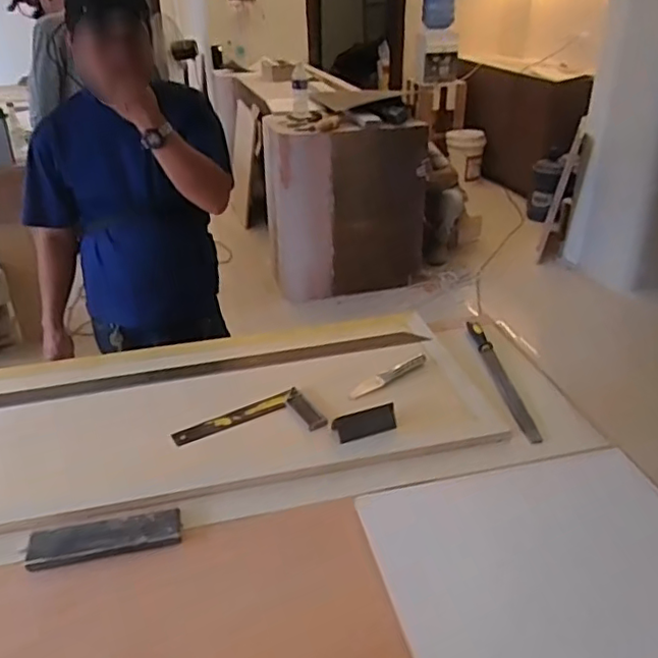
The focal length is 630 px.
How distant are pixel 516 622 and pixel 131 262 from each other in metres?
1.139

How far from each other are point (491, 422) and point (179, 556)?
581 millimetres

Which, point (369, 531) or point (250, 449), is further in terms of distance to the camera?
point (250, 449)

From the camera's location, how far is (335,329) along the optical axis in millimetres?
1517

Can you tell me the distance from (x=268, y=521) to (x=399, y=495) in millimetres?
198

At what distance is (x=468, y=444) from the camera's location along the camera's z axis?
1134 millimetres

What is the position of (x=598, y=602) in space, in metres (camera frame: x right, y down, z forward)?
(0.360, 0.366, 0.841)

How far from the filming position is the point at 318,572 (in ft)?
2.722

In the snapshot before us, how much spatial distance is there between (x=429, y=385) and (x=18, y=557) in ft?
2.557

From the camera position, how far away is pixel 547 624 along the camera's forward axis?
0.854 meters

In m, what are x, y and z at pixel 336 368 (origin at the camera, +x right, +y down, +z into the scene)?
(0.016, 0.080, 1.287)

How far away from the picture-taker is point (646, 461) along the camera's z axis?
7.668 feet

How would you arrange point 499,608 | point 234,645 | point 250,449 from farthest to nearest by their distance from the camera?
1. point 250,449
2. point 499,608
3. point 234,645

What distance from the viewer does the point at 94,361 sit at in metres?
1.463

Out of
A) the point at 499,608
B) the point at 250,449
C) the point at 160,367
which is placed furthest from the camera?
the point at 160,367

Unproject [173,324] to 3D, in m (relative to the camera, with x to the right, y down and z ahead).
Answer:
(-0.397, -0.012, 1.608)

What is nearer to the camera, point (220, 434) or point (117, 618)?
point (117, 618)

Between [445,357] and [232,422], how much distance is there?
0.480m

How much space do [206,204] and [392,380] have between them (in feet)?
1.978

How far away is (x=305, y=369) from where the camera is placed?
129.4cm

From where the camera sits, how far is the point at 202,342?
5.239ft

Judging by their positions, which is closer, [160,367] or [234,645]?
[234,645]

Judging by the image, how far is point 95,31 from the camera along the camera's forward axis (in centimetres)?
128.9
